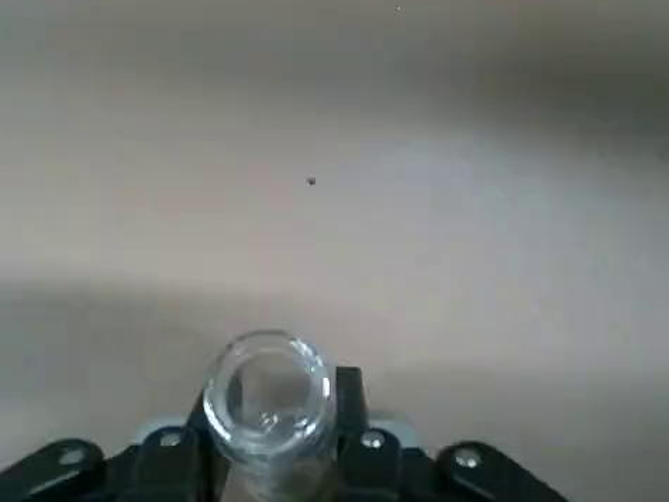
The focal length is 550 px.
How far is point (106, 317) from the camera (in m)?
0.18
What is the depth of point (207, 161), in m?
0.22
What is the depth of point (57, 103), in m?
0.23
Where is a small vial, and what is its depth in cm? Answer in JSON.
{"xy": [269, 385], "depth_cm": 12.9}
